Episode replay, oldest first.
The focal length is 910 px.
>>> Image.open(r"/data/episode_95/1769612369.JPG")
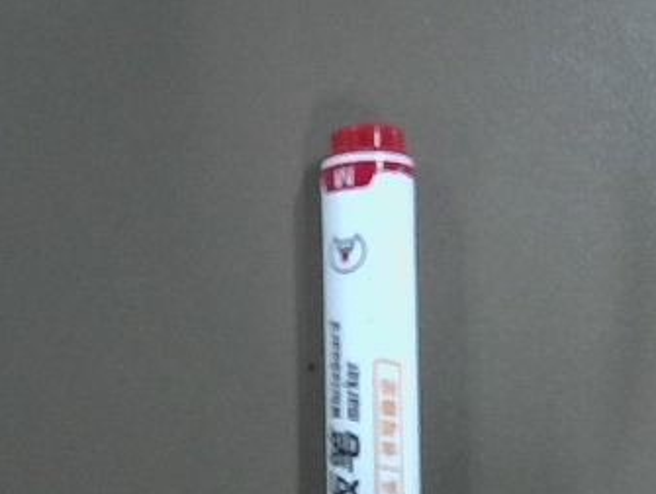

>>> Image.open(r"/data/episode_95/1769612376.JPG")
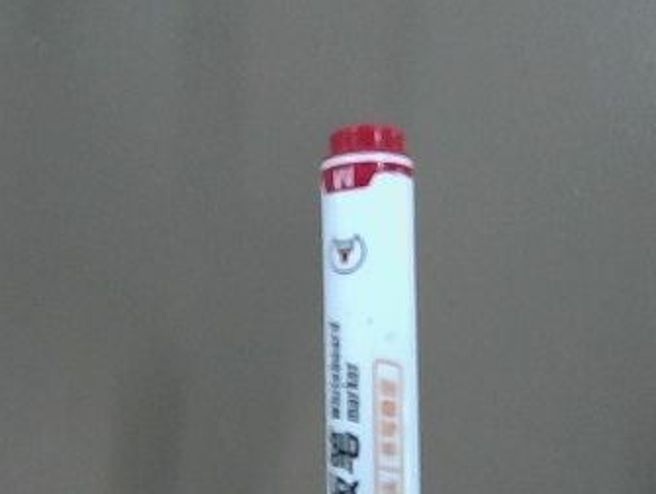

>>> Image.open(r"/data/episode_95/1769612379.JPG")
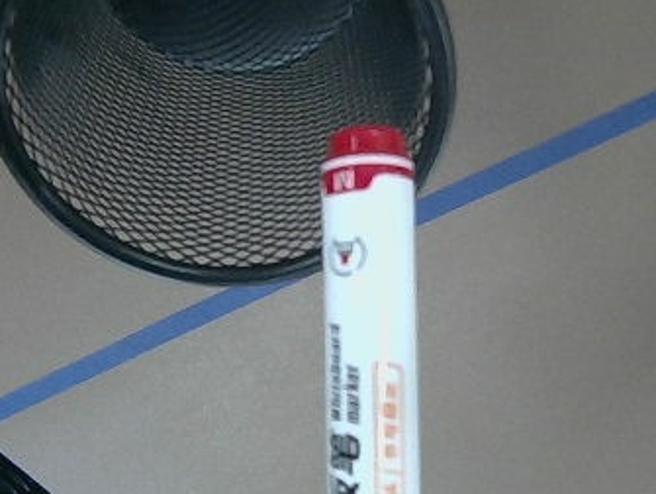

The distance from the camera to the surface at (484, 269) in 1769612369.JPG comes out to 16.2 centimetres.
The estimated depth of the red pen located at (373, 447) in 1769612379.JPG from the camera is 12.8 centimetres.
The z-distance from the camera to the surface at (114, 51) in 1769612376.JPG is 25.4 centimetres.
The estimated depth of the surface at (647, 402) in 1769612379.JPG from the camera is 38.9 centimetres.
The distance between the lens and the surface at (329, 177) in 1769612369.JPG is 14.5 centimetres.
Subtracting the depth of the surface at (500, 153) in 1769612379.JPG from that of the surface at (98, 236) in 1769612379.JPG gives -10.9 centimetres.
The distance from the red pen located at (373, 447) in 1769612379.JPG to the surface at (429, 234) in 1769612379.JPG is 20.8 centimetres.
